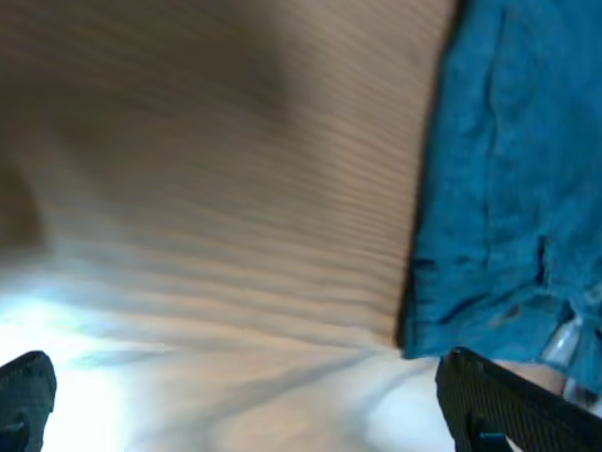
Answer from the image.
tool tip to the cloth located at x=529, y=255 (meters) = 0.26
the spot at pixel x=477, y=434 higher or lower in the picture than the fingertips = lower
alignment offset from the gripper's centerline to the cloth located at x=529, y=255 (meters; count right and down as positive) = 0.19, 0.06
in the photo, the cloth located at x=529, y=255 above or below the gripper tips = above
